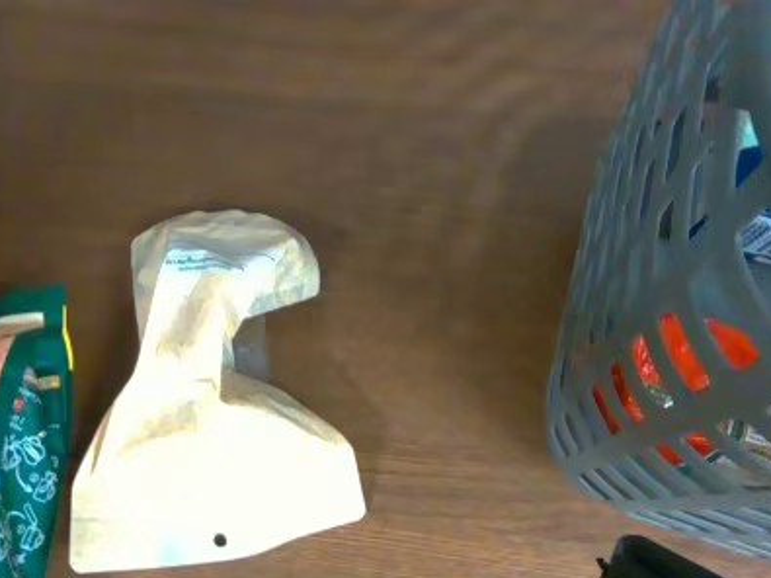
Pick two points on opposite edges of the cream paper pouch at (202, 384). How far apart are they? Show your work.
True span ≈ 19.0 cm
Opposite edges: (186, 216), (220, 560)
Apparent span = √((220 - 186)² + (560 - 216)²) = 346 px
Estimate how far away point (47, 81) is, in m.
0.455
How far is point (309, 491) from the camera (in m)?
0.323
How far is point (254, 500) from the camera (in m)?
0.322
